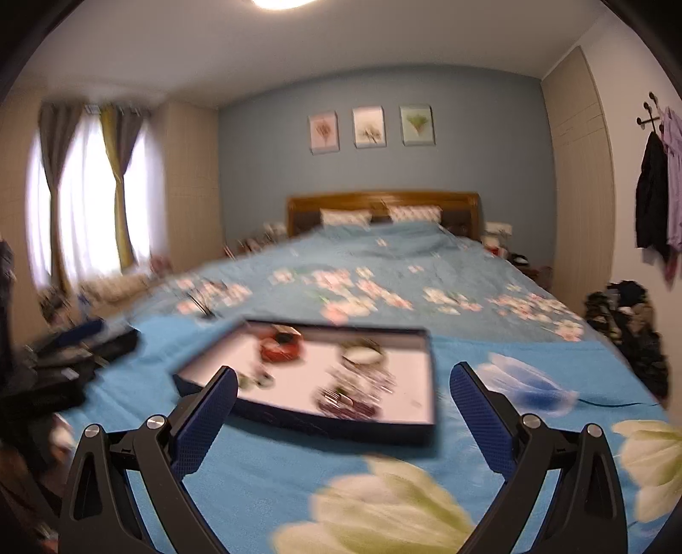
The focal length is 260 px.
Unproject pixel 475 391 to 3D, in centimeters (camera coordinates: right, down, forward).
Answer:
(5.1, 3.7, 8.6)

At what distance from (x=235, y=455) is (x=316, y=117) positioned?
2.749 meters

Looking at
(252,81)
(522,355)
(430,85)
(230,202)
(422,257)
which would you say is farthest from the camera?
(230,202)

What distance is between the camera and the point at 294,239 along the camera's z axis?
2.506 metres

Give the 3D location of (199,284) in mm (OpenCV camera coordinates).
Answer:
(-679, -53, 1109)

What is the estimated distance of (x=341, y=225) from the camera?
214.3 cm

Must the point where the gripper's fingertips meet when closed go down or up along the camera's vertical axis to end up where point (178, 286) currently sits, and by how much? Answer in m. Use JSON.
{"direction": "up", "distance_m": 0.079}

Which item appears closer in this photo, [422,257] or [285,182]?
[422,257]

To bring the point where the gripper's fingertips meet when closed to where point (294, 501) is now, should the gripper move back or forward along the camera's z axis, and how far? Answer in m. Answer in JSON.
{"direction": "forward", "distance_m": 0.022}

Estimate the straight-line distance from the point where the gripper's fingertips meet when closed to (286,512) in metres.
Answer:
0.132

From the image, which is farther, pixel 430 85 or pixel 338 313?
pixel 430 85

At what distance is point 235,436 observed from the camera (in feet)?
0.706

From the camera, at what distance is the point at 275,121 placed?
7.472 ft

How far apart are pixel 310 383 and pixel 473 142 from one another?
8.070 ft

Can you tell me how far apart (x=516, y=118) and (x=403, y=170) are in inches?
51.42

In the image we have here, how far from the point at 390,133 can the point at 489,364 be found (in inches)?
92.91

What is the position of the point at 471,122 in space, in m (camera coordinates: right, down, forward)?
(1.172, -1.573, 1.780)

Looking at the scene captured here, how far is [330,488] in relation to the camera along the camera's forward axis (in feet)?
0.539

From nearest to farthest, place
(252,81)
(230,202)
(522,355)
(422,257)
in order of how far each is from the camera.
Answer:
(522,355), (422,257), (252,81), (230,202)

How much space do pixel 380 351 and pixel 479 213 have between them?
2220 mm

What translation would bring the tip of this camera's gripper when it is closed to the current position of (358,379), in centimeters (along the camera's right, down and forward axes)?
(1.8, 6.5, 17.6)

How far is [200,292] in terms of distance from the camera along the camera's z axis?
3.286 feet

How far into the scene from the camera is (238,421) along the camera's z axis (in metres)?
0.236

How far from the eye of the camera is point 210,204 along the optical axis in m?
2.593

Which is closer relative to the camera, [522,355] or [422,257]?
[522,355]

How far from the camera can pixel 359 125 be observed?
6.849 ft

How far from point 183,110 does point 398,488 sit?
3212 mm
